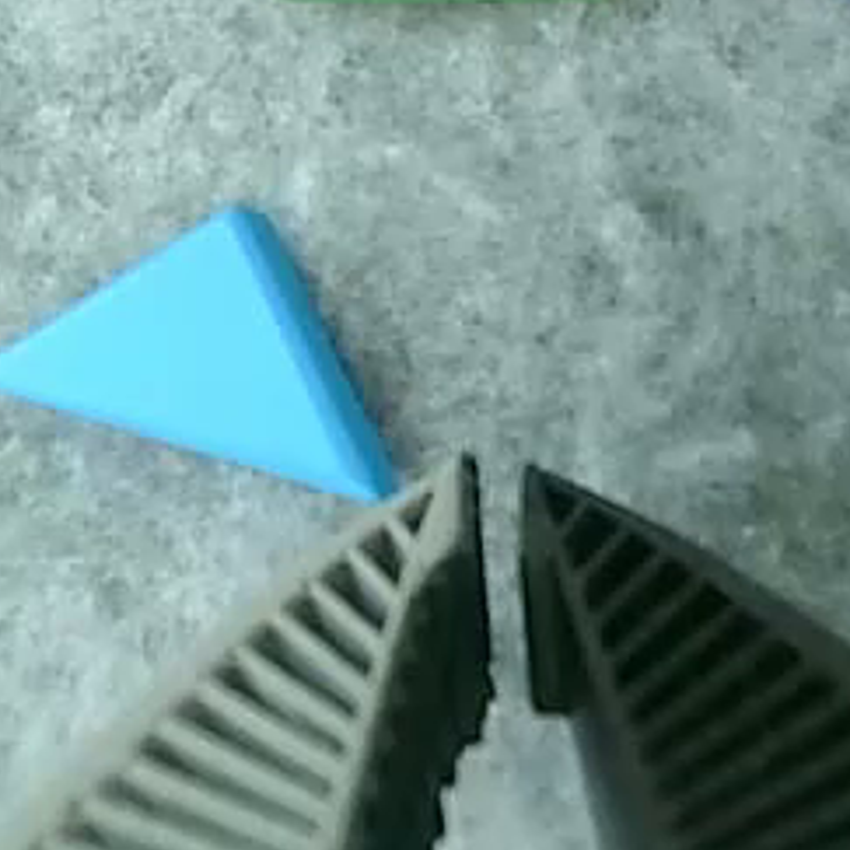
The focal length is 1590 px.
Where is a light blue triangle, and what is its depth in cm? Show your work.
Pixel: (194, 355)
Opposite edges: (178, 446), (249, 208)
Span in the image = sqrt((249 - 178)^2 + (446 - 208)^2) = 248 px
Actual span: about 2.6 cm
Distance from the camera = focal length * actual span / span in the image = 1590 * 2.6 / 248 = 16.7 cm
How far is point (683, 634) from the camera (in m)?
0.110
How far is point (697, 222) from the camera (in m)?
0.167
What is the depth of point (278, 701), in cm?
10.2
